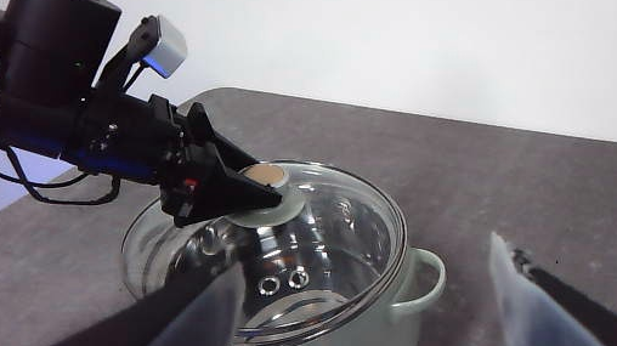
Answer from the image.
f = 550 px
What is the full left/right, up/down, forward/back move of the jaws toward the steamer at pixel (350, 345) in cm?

left by 1.5 centimetres / down by 21.3 centimetres / forward by 22.0 centimetres

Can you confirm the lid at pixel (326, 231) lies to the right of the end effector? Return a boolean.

false

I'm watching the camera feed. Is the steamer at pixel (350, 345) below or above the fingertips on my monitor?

below

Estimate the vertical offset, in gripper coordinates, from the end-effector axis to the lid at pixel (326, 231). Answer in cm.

down by 20.1 centimetres

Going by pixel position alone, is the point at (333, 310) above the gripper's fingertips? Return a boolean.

false

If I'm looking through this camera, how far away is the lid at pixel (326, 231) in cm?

55.6 centimetres

